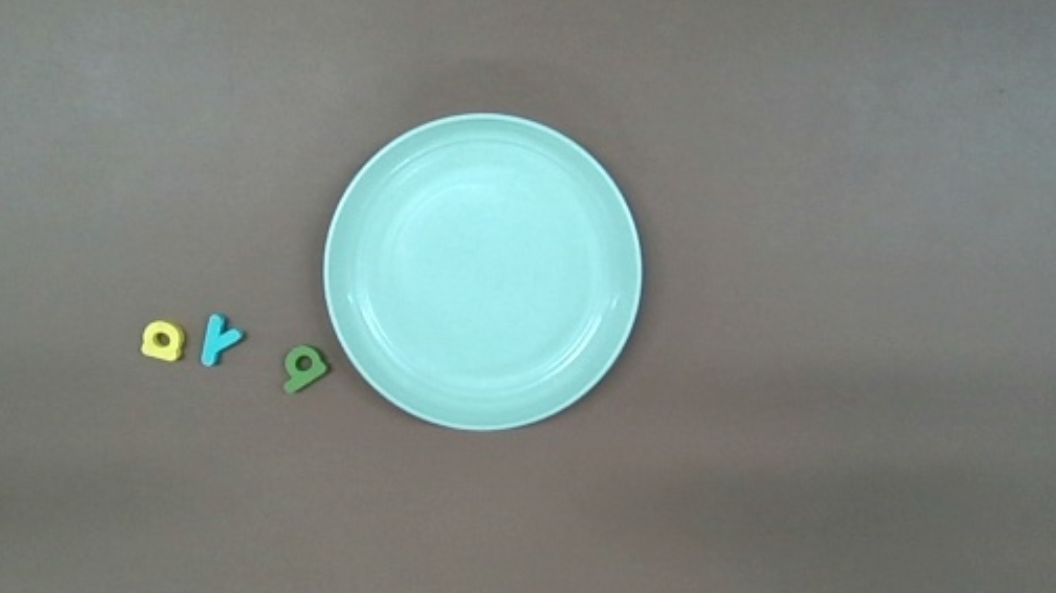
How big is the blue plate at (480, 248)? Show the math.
True size ≈ 19.6 cm
Opposite edges: (325, 271), (640, 271)
Size in pixels = 640 − 325 = 315 px
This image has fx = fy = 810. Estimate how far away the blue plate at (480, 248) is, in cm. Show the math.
Depth = focal length × true size / size in pixels = 810 × 19.6 / 315 = 50.4 cm
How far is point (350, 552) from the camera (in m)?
0.565
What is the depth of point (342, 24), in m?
0.508
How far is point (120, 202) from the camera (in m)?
0.529
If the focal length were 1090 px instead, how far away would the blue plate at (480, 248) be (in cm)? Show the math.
Depth = focal length × true size / size in pixels = 1090 × 19.6 / 315 = 67.8 cm
